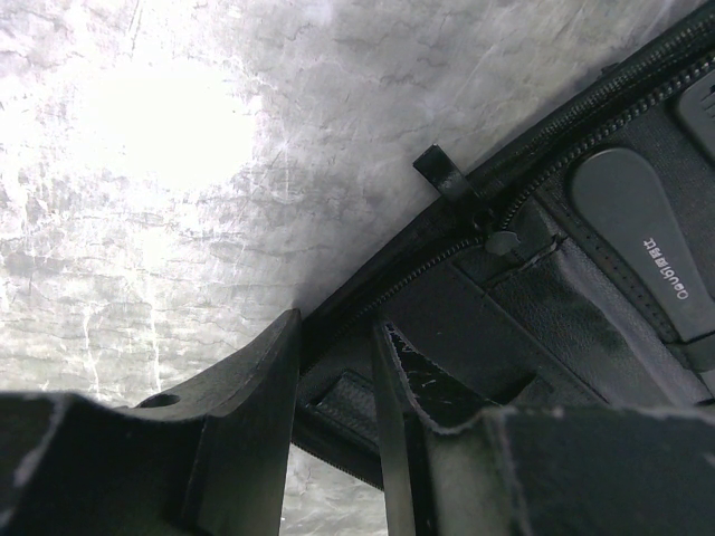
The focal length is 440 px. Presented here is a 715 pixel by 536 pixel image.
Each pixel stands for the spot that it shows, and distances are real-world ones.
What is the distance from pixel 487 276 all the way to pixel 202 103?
0.101 meters

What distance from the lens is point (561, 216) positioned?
135mm

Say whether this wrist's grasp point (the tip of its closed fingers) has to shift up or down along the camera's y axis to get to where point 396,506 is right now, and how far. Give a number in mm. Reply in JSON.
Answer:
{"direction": "down", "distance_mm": 31}

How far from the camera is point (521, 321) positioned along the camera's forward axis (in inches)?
6.17

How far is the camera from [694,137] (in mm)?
120

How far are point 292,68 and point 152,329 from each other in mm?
100

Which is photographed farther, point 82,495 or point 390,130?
point 390,130

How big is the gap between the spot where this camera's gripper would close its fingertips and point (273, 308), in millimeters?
23

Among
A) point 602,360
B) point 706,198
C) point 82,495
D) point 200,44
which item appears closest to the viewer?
point 82,495

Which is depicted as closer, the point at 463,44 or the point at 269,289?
the point at 463,44

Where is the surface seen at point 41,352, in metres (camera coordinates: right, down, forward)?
(-0.113, 0.029, 0.155)

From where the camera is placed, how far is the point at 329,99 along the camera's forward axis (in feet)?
0.377

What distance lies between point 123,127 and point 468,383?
0.482 ft

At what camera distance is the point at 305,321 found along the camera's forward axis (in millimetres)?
154

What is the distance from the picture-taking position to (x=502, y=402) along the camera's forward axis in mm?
177

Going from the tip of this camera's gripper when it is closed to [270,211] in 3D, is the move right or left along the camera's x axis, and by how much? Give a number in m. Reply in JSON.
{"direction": "left", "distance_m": 0.020}

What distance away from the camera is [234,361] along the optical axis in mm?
99

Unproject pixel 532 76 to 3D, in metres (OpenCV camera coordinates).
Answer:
(0.047, -0.051, 0.115)

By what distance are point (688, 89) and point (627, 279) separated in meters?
0.061

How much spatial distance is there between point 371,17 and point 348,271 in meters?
0.073

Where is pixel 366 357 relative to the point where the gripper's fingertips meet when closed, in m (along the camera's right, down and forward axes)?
(0.010, 0.015, 0.015)

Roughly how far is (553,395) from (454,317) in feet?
0.196

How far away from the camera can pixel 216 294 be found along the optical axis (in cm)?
14.6

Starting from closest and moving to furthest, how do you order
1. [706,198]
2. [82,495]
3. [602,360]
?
1. [82,495]
2. [706,198]
3. [602,360]

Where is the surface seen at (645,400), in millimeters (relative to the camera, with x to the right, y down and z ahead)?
(120, 54, 180)

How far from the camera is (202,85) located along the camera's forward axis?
0.111m
